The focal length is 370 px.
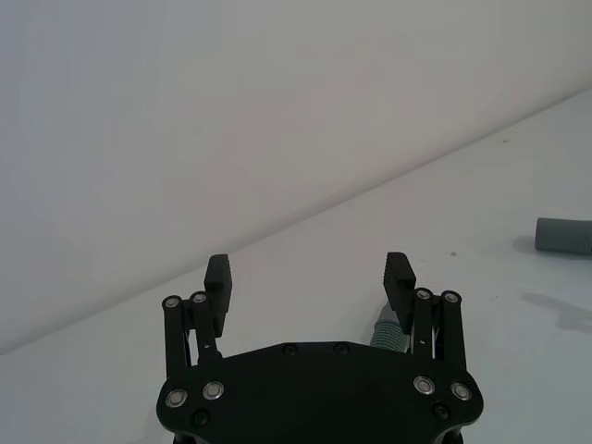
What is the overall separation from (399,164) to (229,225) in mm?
238

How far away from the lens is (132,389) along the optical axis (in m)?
0.30

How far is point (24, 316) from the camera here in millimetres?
372

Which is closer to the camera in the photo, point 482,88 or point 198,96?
point 198,96

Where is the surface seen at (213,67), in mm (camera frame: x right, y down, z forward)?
(-77, -147, 342)

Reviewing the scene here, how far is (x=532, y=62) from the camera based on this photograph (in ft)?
1.71

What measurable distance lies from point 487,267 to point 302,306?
0.17 meters

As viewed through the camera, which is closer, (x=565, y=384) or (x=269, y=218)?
(x=565, y=384)

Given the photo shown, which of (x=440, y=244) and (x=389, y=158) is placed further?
(x=389, y=158)

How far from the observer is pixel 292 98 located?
1.263 feet

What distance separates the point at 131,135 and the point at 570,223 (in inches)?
15.62

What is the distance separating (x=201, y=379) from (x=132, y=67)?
306 mm

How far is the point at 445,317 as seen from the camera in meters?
0.13

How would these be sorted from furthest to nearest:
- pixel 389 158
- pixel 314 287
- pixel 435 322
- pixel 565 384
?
pixel 389 158 → pixel 314 287 → pixel 565 384 → pixel 435 322

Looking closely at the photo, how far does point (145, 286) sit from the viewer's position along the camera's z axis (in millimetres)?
414

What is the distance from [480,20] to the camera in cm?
45.4

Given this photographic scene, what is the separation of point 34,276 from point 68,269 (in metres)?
0.03

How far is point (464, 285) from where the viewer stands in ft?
0.99

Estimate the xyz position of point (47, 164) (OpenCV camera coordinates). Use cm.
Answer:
(-22.2, -5.3, 32.3)

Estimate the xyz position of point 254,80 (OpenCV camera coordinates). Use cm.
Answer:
(-4.0, -14.2, 36.2)

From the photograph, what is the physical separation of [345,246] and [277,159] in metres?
0.12

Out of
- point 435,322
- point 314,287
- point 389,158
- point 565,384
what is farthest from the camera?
point 389,158

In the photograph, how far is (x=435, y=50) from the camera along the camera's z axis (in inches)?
17.22
